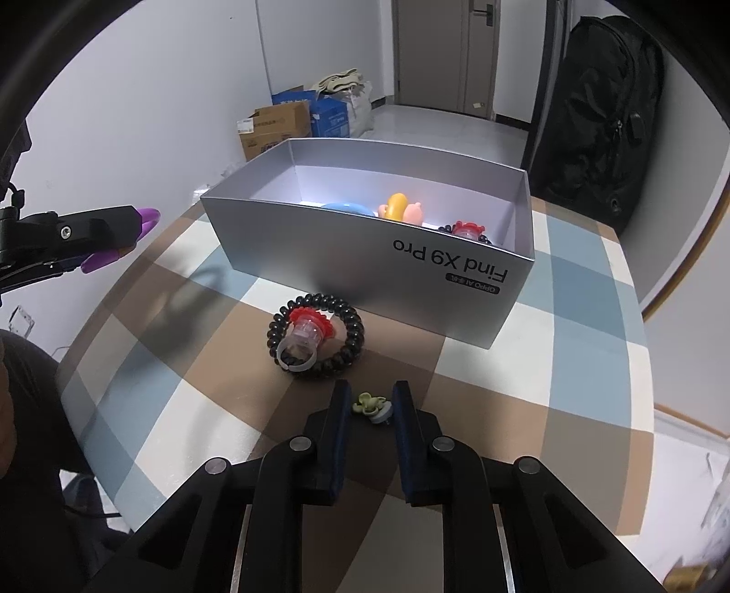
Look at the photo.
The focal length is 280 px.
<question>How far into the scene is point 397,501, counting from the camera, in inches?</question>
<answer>3.9 in</answer>
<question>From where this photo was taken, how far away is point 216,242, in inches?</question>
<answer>8.2 in</answer>
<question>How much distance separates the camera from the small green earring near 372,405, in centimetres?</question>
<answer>11.9 cm</answer>
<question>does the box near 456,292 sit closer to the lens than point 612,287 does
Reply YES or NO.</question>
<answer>YES</answer>
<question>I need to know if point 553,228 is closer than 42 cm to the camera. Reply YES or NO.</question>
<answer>YES</answer>
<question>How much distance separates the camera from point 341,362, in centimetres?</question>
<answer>13.3 cm</answer>
